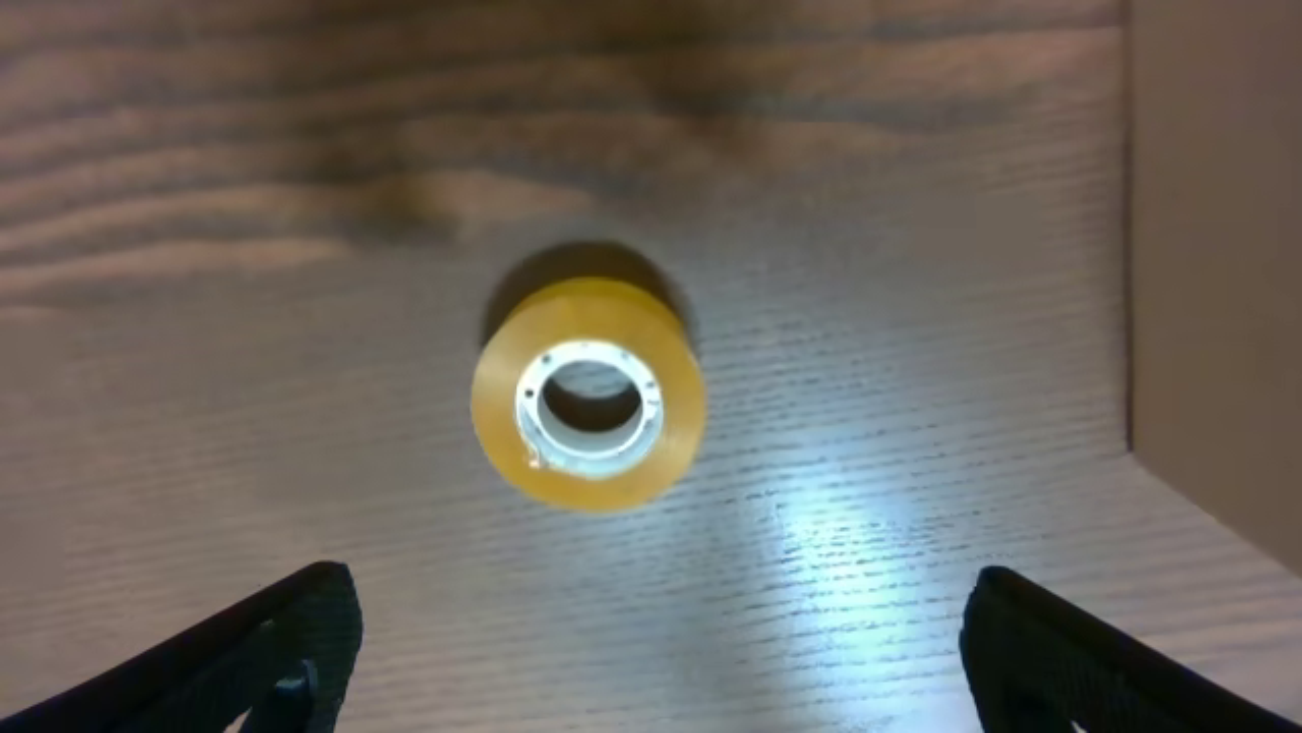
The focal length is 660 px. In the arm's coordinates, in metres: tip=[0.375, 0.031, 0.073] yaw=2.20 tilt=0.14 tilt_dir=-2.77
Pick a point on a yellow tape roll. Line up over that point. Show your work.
Yellow tape roll: at (586, 400)
Going straight down, the gripper lands at: (641, 421)
Offset right in the picture ≈ -0.014 m
Offset up in the picture ≈ -0.001 m
Picture right, in the arm's axes = (cos(yaw), sin(yaw)) = (cos(2.20), sin(2.20)) = (-0.589, 0.808)
Picture up, in the arm's axes = (-sin(yaw), cos(yaw)) = (-0.808, -0.589)
Move = offset right × picture right + offset up × picture up = -0.014 × (-0.589, 0.808) + (-0.001) × (-0.808, -0.589) = (0.009, -0.011) m
Target = tip + move = (0.375, 0.031) + (0.009, -0.011) = (0.384, 0.020) m
Distance to move = √(0.009² + (-0.011)²) = 0.014 m
Already lined up (within 0.02 m)? 0.014 < 0.02, so yes
